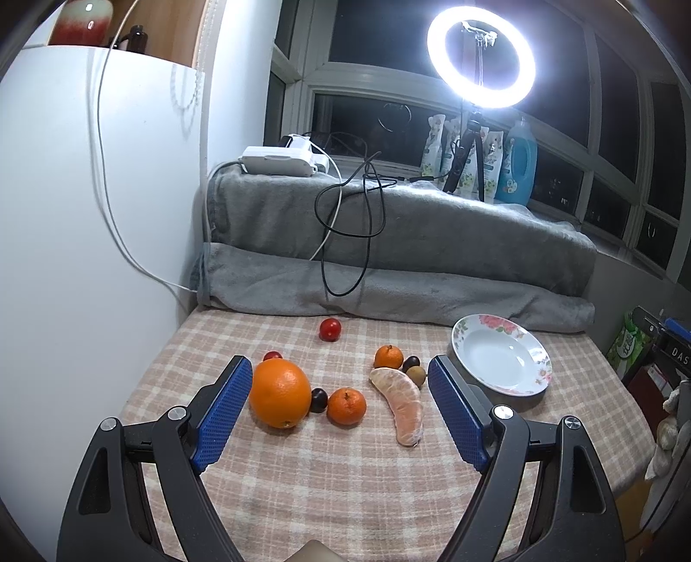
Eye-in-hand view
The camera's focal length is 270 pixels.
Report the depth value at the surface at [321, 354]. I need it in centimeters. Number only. 35.4
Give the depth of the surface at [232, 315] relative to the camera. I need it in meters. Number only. 0.403
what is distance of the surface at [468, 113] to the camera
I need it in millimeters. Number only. 449
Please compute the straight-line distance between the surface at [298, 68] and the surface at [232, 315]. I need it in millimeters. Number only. 1037
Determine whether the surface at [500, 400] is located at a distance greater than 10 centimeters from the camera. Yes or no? Yes.
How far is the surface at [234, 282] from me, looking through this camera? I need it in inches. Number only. 16.0
